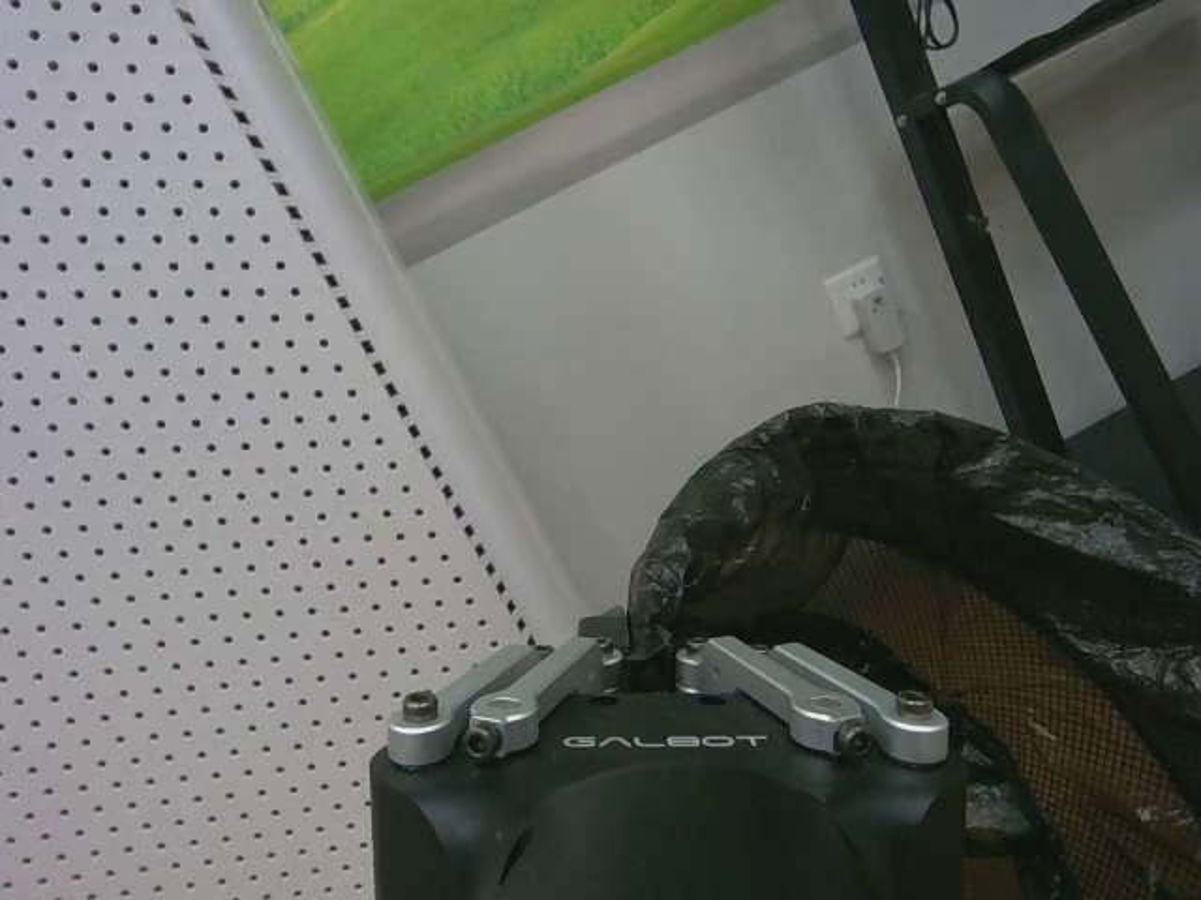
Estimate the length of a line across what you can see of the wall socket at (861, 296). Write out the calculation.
Physical size ≈ 6.8 cm
Edge pixels: (834, 307), (883, 288)
Size in the image = √((883 − 834)² + (307 − 288)²) = 53 px
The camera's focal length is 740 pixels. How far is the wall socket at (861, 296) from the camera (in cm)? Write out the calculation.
Depth = focal length × physical size ÷ size in the image = 740 × 6.8 ÷ 53 = 94.9 cm
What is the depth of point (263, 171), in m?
0.406
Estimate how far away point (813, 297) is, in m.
0.991
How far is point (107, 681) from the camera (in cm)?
43.9
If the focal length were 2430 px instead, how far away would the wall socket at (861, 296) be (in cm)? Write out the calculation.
Depth = focal length × physical size ÷ size in the image = 2430 × 6.8 ÷ 53 = 311.8 cm
